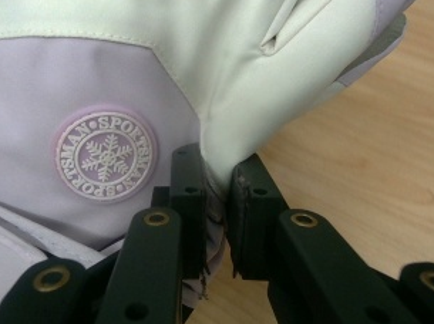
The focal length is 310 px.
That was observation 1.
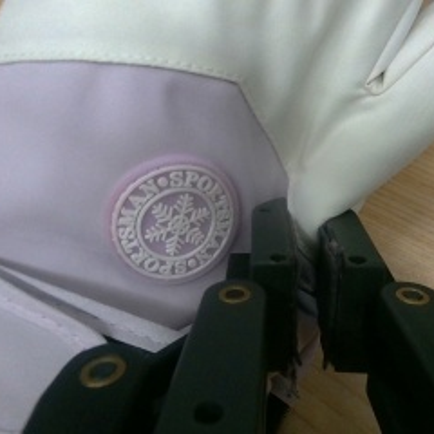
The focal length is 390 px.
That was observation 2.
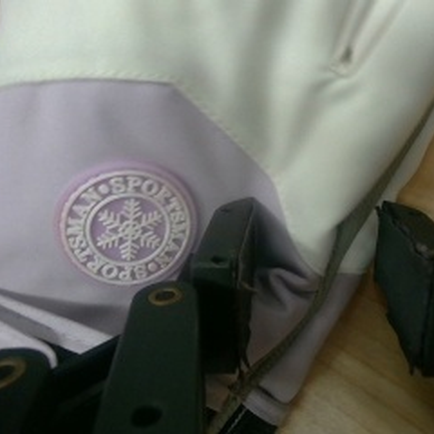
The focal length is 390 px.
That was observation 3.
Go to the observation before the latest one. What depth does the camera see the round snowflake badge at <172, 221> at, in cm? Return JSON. {"result_cm": 8.5}
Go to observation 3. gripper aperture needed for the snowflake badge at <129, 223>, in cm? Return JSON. {"result_cm": 3.2}
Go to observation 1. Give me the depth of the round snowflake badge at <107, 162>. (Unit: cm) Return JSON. {"result_cm": 8.9}
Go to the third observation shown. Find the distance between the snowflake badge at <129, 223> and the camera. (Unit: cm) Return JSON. {"result_cm": 9.3}
